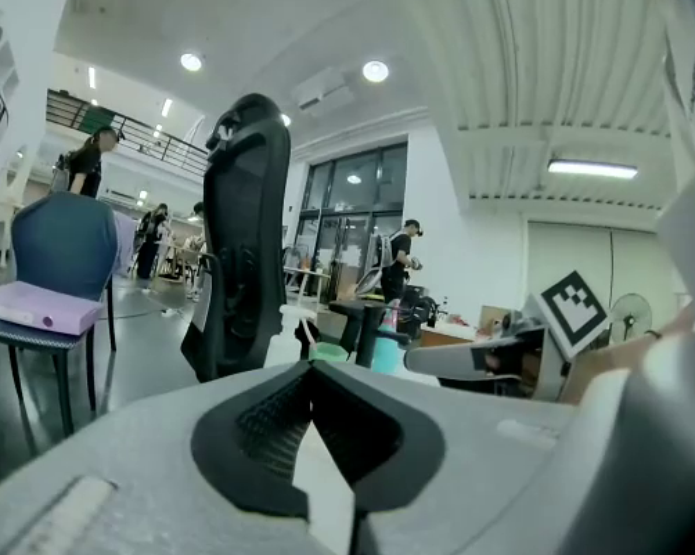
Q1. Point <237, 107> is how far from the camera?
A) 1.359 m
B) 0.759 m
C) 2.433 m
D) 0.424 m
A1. D

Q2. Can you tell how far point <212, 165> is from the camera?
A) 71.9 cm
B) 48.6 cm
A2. B

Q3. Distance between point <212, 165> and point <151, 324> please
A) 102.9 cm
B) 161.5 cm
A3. B

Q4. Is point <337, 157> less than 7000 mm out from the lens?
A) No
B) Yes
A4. B

